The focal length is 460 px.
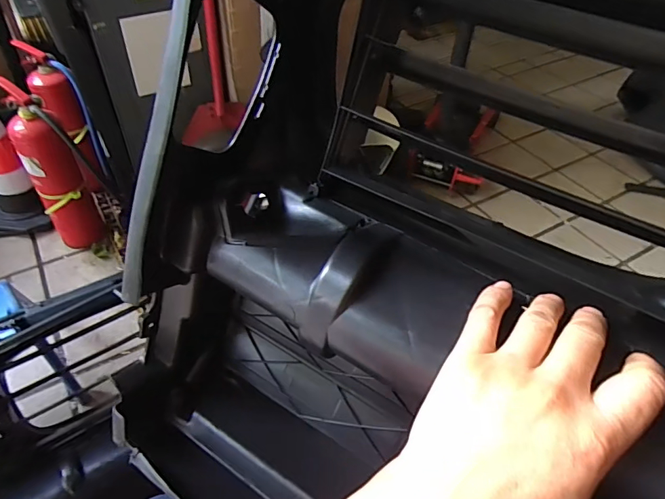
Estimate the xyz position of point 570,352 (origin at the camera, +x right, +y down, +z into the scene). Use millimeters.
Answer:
(132, 57, 269)

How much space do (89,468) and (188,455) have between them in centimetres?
39.4

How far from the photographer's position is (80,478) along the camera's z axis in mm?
743

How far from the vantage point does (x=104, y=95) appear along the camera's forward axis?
1186 mm

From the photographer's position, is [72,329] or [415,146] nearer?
[72,329]

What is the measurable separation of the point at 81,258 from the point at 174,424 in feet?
3.60

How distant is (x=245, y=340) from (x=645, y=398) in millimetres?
362

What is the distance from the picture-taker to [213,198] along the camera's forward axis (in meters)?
0.34

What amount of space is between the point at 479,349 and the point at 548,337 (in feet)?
0.13

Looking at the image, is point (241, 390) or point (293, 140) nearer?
point (293, 140)

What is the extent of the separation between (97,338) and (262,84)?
1104mm

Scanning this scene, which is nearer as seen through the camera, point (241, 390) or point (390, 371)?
point (390, 371)

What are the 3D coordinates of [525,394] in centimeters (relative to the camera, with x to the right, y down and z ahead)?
(10.1, 7.6, 25.0)

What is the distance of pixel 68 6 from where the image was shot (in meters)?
1.03

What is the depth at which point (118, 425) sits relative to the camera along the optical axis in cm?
42.2

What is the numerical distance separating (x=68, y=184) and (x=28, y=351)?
0.56m

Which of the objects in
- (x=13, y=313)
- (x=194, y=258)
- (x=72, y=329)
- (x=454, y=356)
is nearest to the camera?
(x=454, y=356)

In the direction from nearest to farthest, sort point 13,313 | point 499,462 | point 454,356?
point 499,462
point 454,356
point 13,313

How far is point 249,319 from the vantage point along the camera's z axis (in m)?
0.48

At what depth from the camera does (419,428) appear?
0.27 m

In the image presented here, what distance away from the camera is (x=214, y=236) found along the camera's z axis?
346 millimetres

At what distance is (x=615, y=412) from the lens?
9.72 inches

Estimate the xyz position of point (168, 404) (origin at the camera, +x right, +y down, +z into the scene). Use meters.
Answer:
(-0.171, 0.161, 0.472)
